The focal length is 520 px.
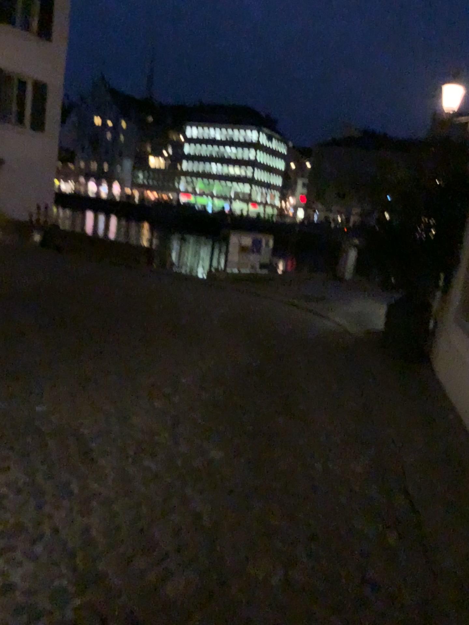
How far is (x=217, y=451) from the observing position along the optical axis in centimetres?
313

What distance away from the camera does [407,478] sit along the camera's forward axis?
10.4ft

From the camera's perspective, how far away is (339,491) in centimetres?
289

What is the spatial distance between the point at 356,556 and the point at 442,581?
0.36 metres

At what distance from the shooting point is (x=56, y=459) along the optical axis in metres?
2.73

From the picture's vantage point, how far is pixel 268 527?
2406 millimetres

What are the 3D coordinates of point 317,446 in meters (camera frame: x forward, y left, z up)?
(3.46, -0.56, -0.94)

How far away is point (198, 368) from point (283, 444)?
5.43 feet

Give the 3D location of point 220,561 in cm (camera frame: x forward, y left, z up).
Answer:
(210, 6, -103)

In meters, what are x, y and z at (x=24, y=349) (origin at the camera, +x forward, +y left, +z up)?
(4.58, 1.83, -0.38)

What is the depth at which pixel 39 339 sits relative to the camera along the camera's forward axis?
16.3 feet

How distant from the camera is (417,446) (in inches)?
147

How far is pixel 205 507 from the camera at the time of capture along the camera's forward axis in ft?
8.14

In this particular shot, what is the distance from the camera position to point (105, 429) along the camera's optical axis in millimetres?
3189

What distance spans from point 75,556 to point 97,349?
313 centimetres

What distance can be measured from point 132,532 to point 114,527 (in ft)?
0.26

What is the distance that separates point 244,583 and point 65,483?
1.01 meters
